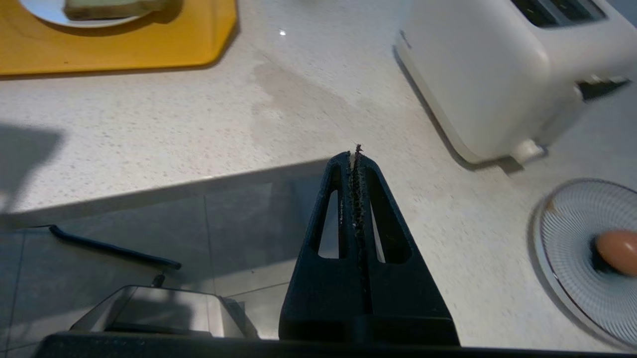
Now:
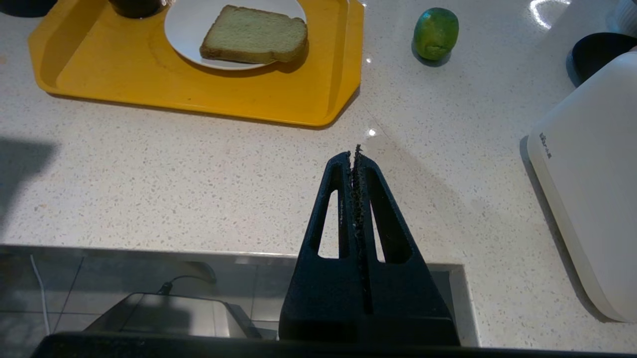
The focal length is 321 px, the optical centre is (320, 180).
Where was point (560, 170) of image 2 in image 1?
[418, 56]
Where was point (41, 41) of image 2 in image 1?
out of view
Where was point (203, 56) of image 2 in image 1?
[69, 18]
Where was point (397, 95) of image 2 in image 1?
[277, 26]
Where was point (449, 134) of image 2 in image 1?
[330, 52]
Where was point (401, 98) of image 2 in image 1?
[281, 28]
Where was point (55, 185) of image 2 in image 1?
out of view
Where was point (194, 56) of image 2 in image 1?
[60, 19]
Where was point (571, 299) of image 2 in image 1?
[447, 160]
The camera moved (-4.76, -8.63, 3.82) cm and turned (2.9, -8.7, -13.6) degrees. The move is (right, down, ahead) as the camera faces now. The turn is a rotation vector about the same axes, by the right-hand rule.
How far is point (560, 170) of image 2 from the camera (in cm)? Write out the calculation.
Match in image 1: (418, 56)
Lens distortion: small
With the camera's turn undone = (418, 56) rotated by (-2.9, 8.7, 13.6) degrees = (498, 100)
Shift in y = 100 - 170 = -70 px
Pixels from centre = 100 - 180 = -80 px
Depth = (focal length * move down - pixels from centre * move ahead) / shift = (321 * (-8.63) - (-80) * 3.82) / (-70) = (-2770.23 - (-305.6)) / (-70) = -2464.63 / (-70) = 35.2 cm
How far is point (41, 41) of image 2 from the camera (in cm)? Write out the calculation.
Match in image 1: out of view, so can't triangulate
Depth: about 40.7 cm
